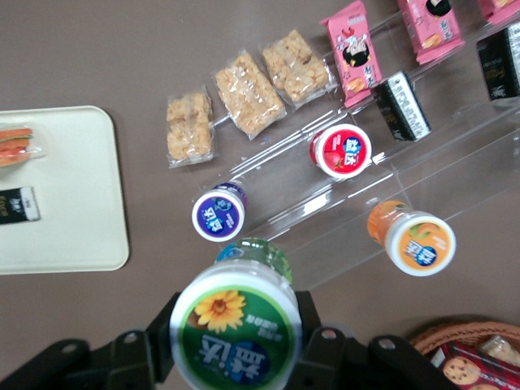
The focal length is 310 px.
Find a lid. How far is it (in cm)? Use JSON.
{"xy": [235, 325], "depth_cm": 11.9}
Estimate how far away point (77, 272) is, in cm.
53.1
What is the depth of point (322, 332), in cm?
10.5
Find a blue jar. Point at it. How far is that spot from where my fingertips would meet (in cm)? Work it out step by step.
Where the fingertips would meet: pixel (243, 303), depth ≈ 15.5 cm
Blue jar: pixel (218, 214), depth ≈ 32.9 cm
Ahead = object depth − fingertip depth = 32.9 − 15.5 = 17.4 cm
Right of the fingertips ≈ -3.7 cm
Down from the fingertips ≈ -3.4 cm
Distance = √(ahead² + right² + down²) = √(17.4² + (-3.7)² + (-3.4)²) = 18.1 cm
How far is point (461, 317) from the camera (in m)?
0.52
